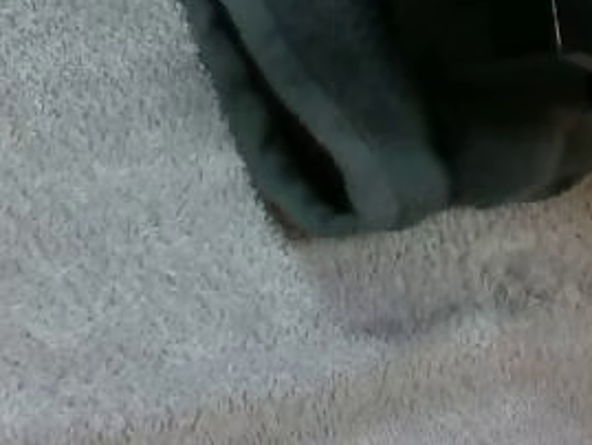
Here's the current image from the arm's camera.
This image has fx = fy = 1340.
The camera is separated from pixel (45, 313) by 0.339 meters.
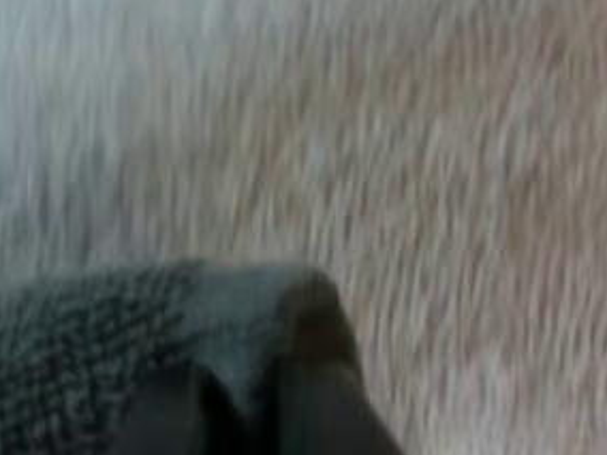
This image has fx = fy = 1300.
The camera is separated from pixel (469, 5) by 0.235 meters.
